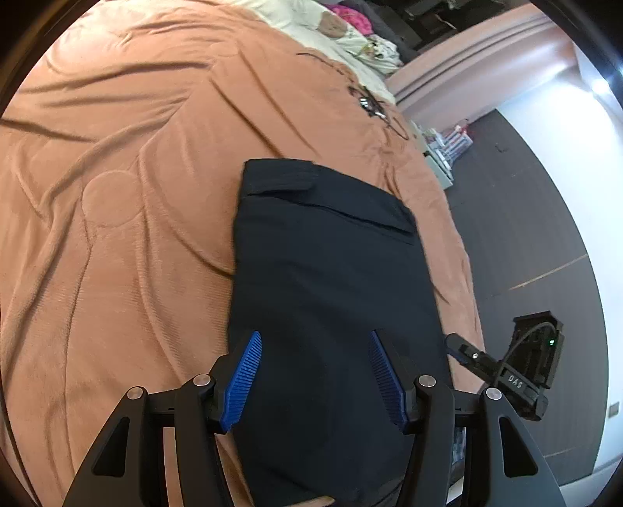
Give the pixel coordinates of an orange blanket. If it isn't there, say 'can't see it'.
116,194
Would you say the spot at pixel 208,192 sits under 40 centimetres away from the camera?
Yes.
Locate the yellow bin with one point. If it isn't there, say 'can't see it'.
can't see it
